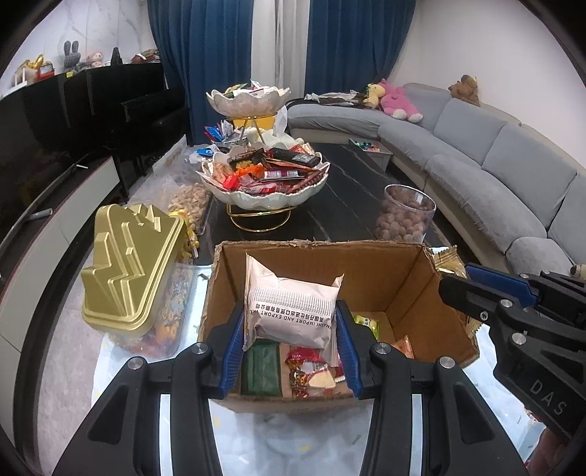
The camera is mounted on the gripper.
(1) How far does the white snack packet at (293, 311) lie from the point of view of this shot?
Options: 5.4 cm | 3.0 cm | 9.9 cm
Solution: 9.9 cm
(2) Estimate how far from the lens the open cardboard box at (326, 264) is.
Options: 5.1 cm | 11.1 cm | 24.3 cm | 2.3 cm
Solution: 24.3 cm
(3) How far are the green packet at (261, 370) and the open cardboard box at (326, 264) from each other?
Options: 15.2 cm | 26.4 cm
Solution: 15.2 cm
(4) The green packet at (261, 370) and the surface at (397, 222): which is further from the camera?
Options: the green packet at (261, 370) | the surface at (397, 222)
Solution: the surface at (397, 222)
